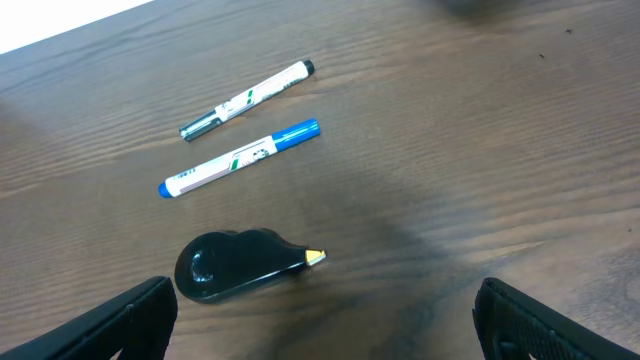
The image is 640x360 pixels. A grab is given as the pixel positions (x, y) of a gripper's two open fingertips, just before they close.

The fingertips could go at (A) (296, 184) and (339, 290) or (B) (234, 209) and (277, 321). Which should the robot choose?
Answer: B

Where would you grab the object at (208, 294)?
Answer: [[247, 317], [259, 221]]

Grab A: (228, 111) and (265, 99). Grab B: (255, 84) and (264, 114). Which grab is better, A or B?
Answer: B

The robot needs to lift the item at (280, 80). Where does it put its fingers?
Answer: [[220, 100], [229, 136]]

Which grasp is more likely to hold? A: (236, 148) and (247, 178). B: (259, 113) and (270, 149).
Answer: A

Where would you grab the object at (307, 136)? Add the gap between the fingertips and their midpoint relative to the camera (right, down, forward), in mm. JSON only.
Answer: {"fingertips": [[224, 148], [234, 189]], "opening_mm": 48, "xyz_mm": [-77, -10, 267]}

